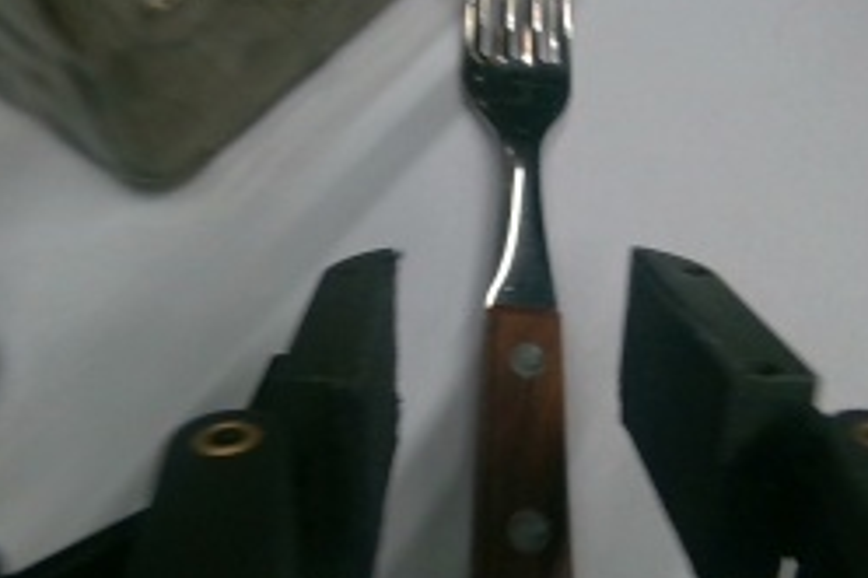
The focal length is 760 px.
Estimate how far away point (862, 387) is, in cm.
13.6
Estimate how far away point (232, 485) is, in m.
0.06
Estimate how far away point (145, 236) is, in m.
0.14
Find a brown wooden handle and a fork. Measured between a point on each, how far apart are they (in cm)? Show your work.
Brown wooden handle: at (519, 506), depth ~ 11.1 cm
Fork: at (519, 12), depth ~ 17.6 cm
Difference across the image ~ 9.4 cm
Depth difference = 17.6 - 11.1 = 6.5 cm
Total distance = sqrt(difference across the image**2 + depth difference**2) = sqrt(9.4**2 + 6.5**2) = 11.4 cm
